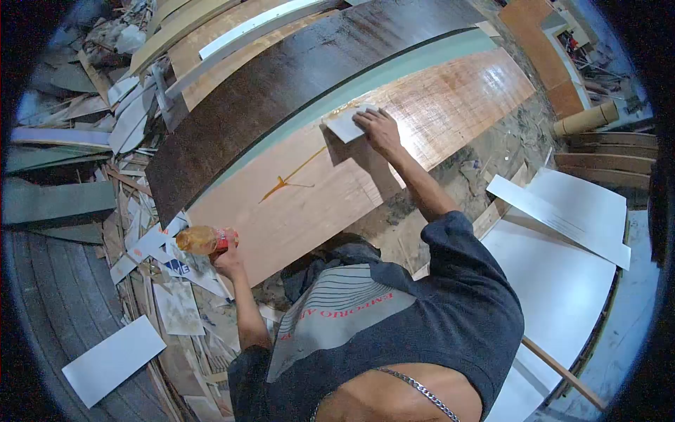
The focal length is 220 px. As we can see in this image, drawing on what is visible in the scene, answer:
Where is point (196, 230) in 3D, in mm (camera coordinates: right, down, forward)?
(-275, 35, 367)

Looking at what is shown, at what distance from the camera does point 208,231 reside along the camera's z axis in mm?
398

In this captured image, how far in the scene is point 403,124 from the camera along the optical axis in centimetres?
56.7

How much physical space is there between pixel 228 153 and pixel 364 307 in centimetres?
55.2

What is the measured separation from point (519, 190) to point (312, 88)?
187.9 cm

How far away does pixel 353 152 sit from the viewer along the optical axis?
553mm

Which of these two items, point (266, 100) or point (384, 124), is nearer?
point (384, 124)

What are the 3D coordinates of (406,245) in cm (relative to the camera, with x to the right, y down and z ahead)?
(49.2, 22.0, 142.4)

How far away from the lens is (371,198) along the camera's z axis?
0.56m

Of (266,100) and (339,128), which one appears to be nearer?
(339,128)

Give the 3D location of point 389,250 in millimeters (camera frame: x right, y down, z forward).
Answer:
(365, 250, 1398)

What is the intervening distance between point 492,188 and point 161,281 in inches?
107.44

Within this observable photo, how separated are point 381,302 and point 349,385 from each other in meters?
0.15

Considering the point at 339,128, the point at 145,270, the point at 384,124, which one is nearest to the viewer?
the point at 384,124

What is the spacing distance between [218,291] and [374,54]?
1.60 m

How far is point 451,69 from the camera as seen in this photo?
0.59m

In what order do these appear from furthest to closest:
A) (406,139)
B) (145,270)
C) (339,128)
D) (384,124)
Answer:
(145,270)
(406,139)
(339,128)
(384,124)

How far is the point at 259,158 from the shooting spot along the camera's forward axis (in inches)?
22.41

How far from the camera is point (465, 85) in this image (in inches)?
22.82

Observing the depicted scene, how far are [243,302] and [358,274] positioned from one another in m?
0.28

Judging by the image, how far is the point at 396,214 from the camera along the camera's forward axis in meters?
1.47

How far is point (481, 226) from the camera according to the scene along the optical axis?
140.3cm
